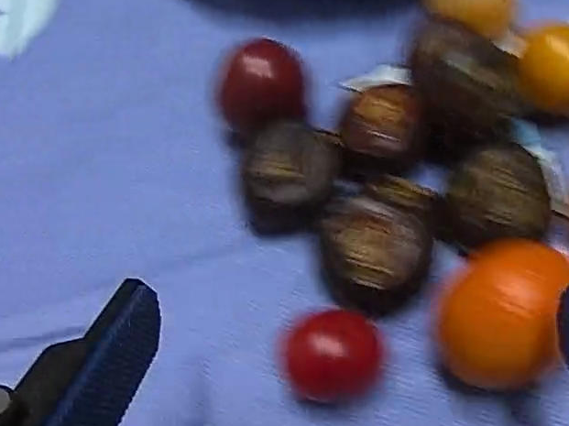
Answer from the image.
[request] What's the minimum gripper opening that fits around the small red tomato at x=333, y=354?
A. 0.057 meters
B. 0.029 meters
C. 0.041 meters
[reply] B
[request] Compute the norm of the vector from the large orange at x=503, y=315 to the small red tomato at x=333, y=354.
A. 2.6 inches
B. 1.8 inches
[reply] B
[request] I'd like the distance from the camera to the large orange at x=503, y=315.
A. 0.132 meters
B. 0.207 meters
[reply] A
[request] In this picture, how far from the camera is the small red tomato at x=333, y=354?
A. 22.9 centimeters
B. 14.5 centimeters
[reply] B
